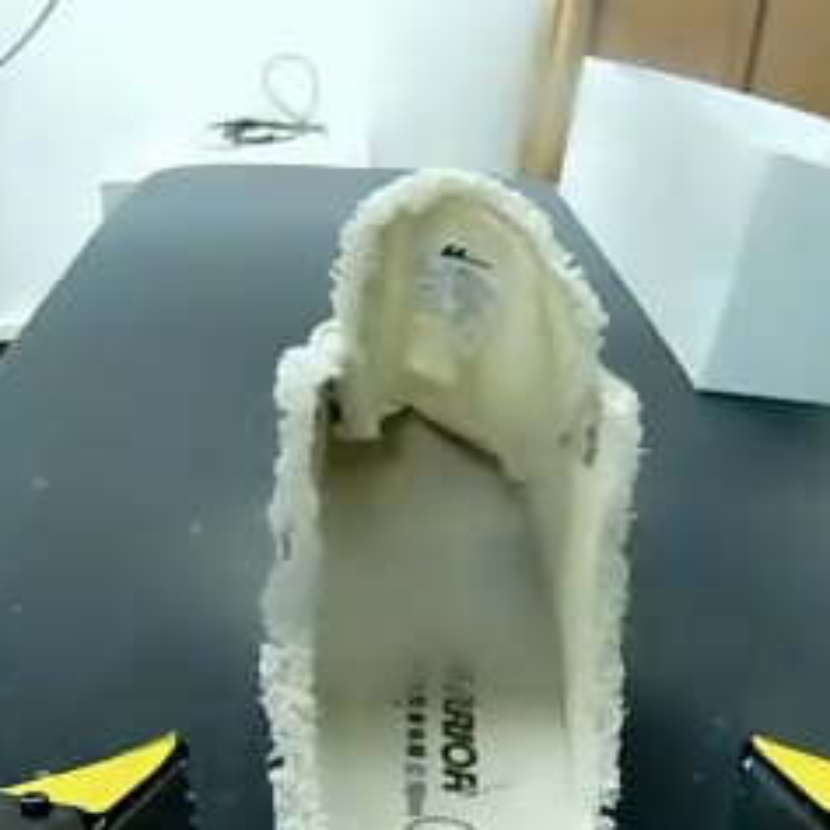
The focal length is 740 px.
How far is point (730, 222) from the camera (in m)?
0.35
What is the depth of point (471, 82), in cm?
135.8
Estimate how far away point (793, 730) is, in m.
0.22
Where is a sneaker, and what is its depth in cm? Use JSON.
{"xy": [439, 611], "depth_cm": 20.6}
